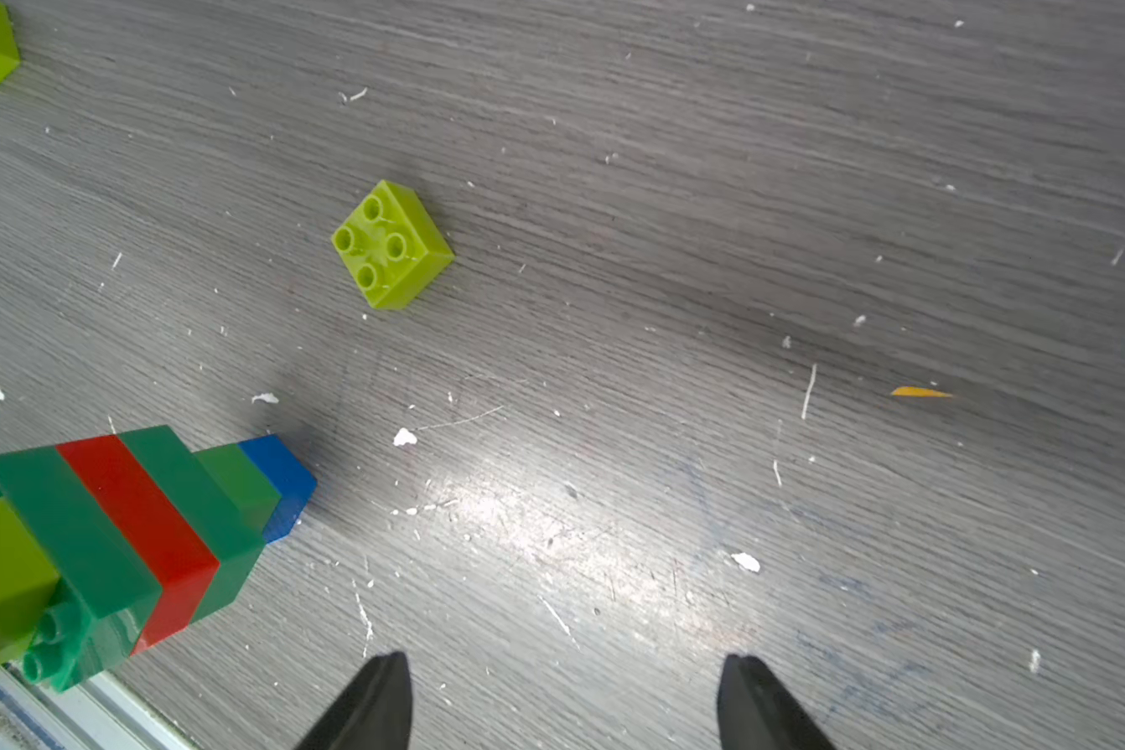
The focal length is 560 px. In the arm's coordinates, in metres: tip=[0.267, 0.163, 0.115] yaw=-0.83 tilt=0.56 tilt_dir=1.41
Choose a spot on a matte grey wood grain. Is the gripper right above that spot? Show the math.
Matte grey wood grain: at (136, 90)
Spot straight below the gripper: (692, 509)
Offset right in the image ≈ -0.277 m
Offset up in the image ≈ 0.168 m
Image right, in the arm's axes = (cos(yaw), sin(yaw)) = (cos(-0.83), sin(-0.83)) = (0.675, -0.738)
Image up, in the arm's axes = (-sin(yaw), cos(yaw)) = (0.738, 0.675)
Move = offset right × image right + offset up × image up = -0.277 × (0.675, -0.738) + 0.168 × (0.738, 0.675) = (-0.063, 0.318) m
New position = tip + move = (0.267, 0.163) + (-0.063, 0.318) = (0.204, 0.481) m
Length of the move = √((-0.063)² + 0.318²) = 0.324 m
Lined up (within 0.02 m)? 0.324 ≥ 0.02, so no
